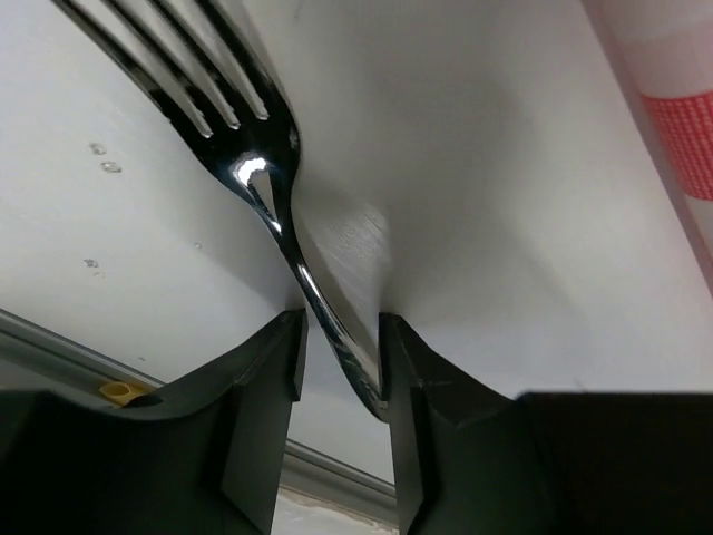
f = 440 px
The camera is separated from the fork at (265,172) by 106 mm.
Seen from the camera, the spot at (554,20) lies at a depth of 84 mm.
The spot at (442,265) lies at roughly 131 mm from the camera.
